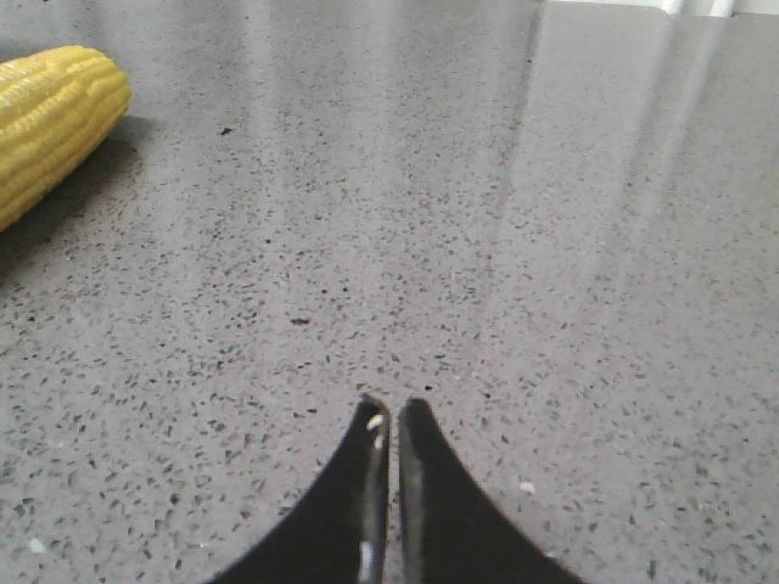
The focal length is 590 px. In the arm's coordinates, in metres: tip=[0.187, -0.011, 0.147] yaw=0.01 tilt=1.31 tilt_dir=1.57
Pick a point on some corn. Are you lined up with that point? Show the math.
Corn: pixel (66, 94)
Where the gripper would land if lowered straight down: (389, 550)
Gap right in the picture ≈ -0.132 m
Gap up in the picture ≈ 0.169 m
Picture right, in the arm's axes = (cos(yaw), sin(yaw)) = (cos(0.01), sin(0.01)) = (1.000, 0.010)
Picture up, in the arm's axes = (-sin(yaw), cos(yaw)) = (-0.010, 1.000)
Move = gap right × picture right + gap up × picture up = -0.132 × (1.000, 0.010) + 0.169 × (-0.010, 1.000) = (-0.134, 0.168) m
Target = tip + move = (0.187, -0.011) + (-0.134, 0.168) = (0.053, 0.157) m
Distance to move = √((-0.134)² + 0.168²) = 0.215 m
Lined up (within 0.02 m)? 0.215 ≥ 0.02, so no
